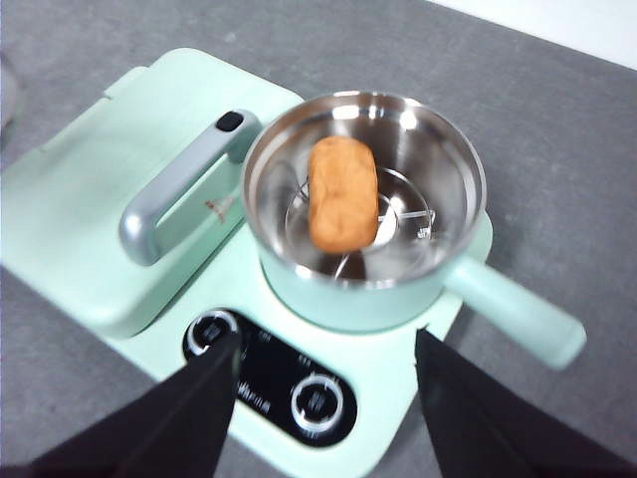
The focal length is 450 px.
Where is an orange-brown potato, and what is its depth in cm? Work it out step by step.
Position in the image: (343, 181)
Endpoints: (310, 195), (376, 195)
Size in pixels = 376 - 310 = 66 px
Physical size ~ 4.4 cm
Distance from the camera = focal length * physical size / size in pixels = 450 * 4.4 / 66 = 30.0 cm
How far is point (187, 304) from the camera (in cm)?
33.7
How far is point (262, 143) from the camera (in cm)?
30.3
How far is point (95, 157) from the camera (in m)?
0.371
